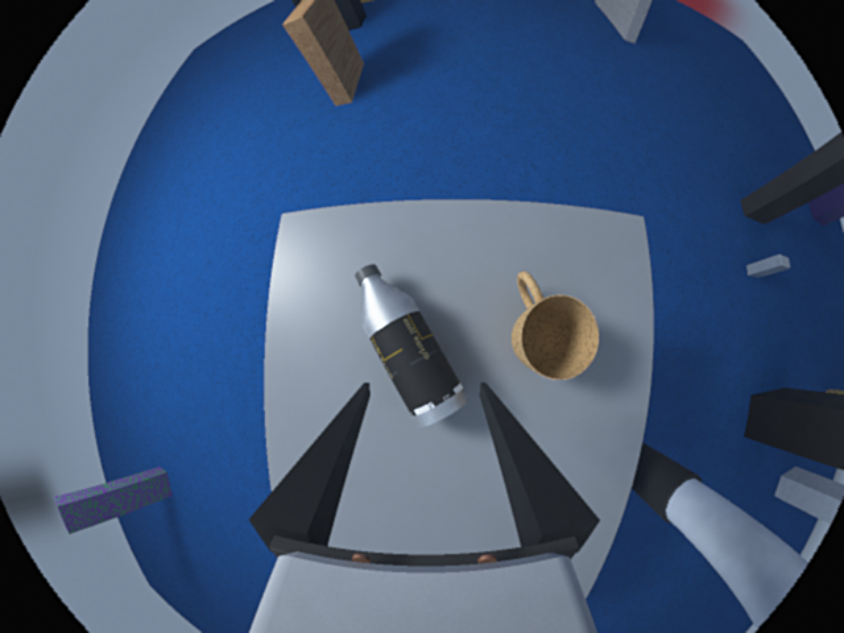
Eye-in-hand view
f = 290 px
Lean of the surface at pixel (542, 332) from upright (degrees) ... 90
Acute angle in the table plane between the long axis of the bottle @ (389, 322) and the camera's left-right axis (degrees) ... 60
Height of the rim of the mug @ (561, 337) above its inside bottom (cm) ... 7.9
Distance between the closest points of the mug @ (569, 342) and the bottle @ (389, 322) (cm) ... 7.1
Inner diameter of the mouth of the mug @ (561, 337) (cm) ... 8.0
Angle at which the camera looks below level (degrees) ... 79
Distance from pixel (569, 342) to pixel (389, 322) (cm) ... 21.8
